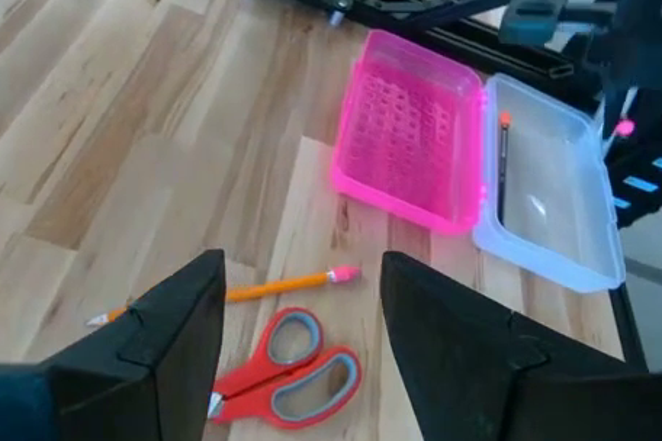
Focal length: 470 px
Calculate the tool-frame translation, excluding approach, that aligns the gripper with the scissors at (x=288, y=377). right by 0.002 meters, down by 0.165 meters
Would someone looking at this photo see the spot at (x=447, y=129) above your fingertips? yep
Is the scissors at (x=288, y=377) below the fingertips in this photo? yep
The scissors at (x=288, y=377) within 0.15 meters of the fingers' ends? nope
